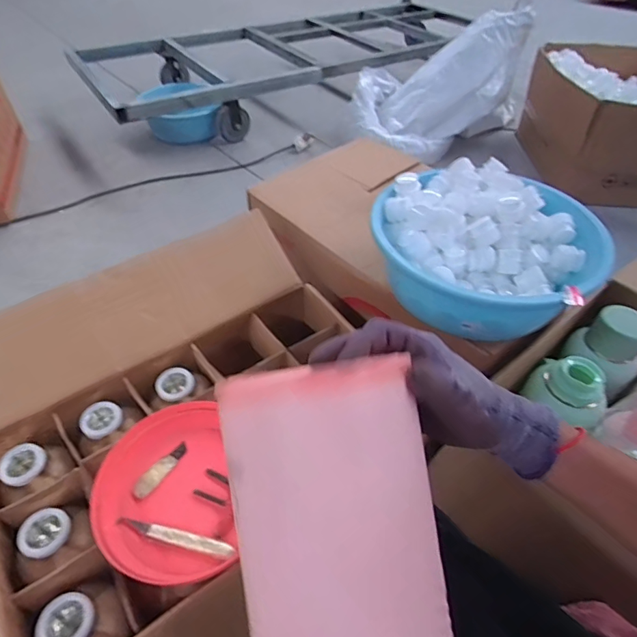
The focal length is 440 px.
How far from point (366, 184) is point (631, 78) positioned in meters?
1.164

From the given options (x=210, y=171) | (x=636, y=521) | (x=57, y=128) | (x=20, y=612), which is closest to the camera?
(x=636, y=521)

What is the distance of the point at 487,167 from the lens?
2.607 feet

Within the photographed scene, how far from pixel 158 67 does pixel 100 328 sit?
1.847 m

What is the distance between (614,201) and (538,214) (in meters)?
0.928

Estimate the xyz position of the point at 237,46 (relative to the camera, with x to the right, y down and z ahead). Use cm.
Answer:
(-37.7, -126.8, 207.0)

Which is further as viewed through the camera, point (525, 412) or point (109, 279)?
point (109, 279)

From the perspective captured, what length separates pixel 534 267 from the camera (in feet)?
2.360

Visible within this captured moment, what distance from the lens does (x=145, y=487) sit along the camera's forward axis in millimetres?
596

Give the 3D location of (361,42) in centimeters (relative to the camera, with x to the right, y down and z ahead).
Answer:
(20.4, -131.6, 212.3)

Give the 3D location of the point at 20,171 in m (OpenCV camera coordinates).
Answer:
(-1.088, -0.535, 1.622)

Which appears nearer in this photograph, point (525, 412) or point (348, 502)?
point (348, 502)

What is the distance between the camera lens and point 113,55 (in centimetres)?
208.9

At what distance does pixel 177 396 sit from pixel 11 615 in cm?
33.4

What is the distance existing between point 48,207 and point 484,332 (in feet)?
4.882

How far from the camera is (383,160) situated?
3.651ft

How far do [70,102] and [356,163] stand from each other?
5.491ft

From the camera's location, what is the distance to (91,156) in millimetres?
1768

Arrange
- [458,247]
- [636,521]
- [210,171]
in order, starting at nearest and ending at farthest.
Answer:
[636,521] → [458,247] → [210,171]

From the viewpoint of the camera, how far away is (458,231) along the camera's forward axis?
0.743m

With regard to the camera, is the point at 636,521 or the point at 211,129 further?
the point at 211,129

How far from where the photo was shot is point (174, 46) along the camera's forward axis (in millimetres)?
1959

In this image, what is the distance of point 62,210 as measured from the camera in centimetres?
150.2
